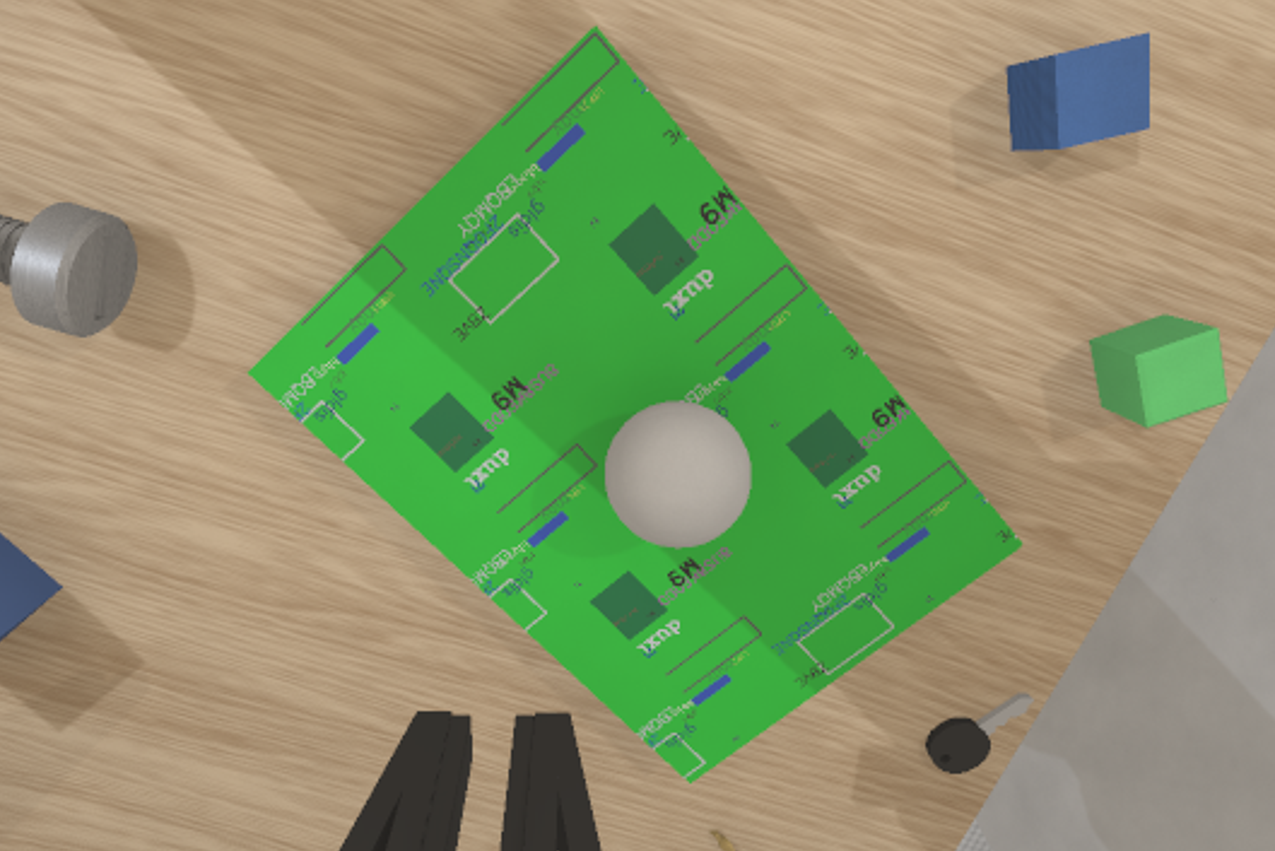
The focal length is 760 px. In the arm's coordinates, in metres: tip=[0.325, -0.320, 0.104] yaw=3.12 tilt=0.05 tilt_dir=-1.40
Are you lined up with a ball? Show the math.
Ball: at (678, 473)
Spot straight below the gripper: (551, 395)
Gap right in the image ≈ 0.035 m
Gap up in the image ≈ -0.009 m
Image right, in the arm's axes = (cos(yaw), sin(yaw)) = (cos(3.12), sin(3.12)) = (-1.000, 0.022)
Image up, in the arm's axes = (-sin(yaw), cos(yaw)) = (-0.022, -1.000)
Move = gap right * image right + gap up * image up = 0.035 * (-1.000, 0.022) + (-0.009) * (-0.022, -1.000) = (-0.035, 0.010) m
Target = tip + move = (0.325, -0.320) + (-0.035, 0.010) = (0.290, -0.310) m
Distance to move = sqrt((-0.035)^2 + 0.010^2) = 0.036 m
Lined up (within 0.02 m)? 0.036 >= 0.02, so no
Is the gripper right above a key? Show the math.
Key: at (970, 736)
Spot straight below the gripper: (551, 395)
Gap right in the image ≈ 0.163 m
Gap up in the image ≈ -0.141 m
Image right, in the arm's axes = (cos(yaw), sin(yaw)) = (cos(3.12), sin(3.12)) = (-1.000, 0.022)
Image up, in the arm's axes = (-sin(yaw), cos(yaw)) = (-0.022, -1.000)
Move = gap right * image right + gap up * image up = 0.163 * (-1.000, 0.022) + (-0.141) * (-0.022, -1.000) = (-0.160, 0.145) m
Target = tip + move = (0.325, -0.320) + (-0.160, 0.145) = (0.165, -0.175) m
Distance to move = sqrt((-0.160)^2 + 0.145^2) = 0.216 m
Lined up (within 0.02 m)? 0.216 >= 0.02, so no
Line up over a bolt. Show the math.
Bolt: at (51, 261)
Spot straight below the gripper: (551, 395)
Gap right in the image ≈ -0.137 m
Gap up in the image ≈ 0.040 m
Image right, in the arm's axes = (cos(yaw), sin(yaw)) = (cos(3.12), sin(3.12)) = (-1.000, 0.022)
Image up, in the arm's axes = (-sin(yaw), cos(yaw)) = (-0.022, -1.000)
Move = gap right * image right + gap up * image up = -0.137 * (-1.000, 0.022) + 0.040 * (-0.022, -1.000) = (0.136, -0.043) m
Target = tip + move = (0.325, -0.320) + (0.136, -0.043) = (0.461, -0.363) m
Distance to move = sqrt(0.136^2 + (-0.043)^2) = 0.143 m
Lined up before moving (within 0.02 m)? 0.143 >= 0.02, so no
